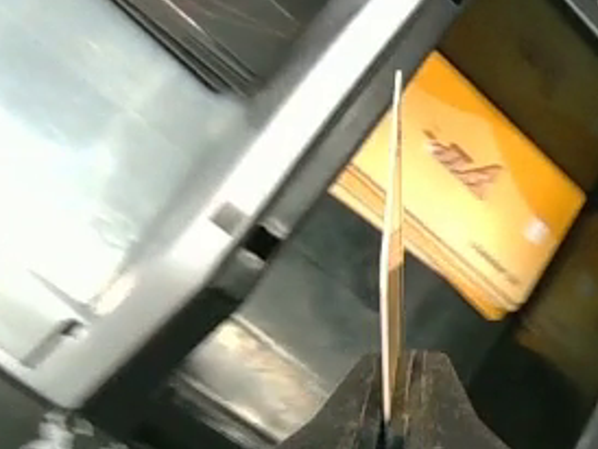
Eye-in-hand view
Tell which is farther away: the spot at pixel <22, 238> or the spot at pixel <193, 221>.
[A] the spot at pixel <193, 221> [B] the spot at pixel <22, 238>
-> B
Which is farther from the spot the photo was taken from, the spot at pixel <557, 269> or the spot at pixel <332, 439>?
[A] the spot at pixel <332, 439> [B] the spot at pixel <557, 269>
-> B
Depth to the spot at pixel <332, 282>, please.
[A] 159 millimetres [B] 293 millimetres [C] 86 millimetres [D] 47 millimetres
-> B
Looking at this photo, what's the depth of the spot at pixel <583, 280>?
[A] 153 millimetres [B] 287 millimetres [C] 82 millimetres
-> B
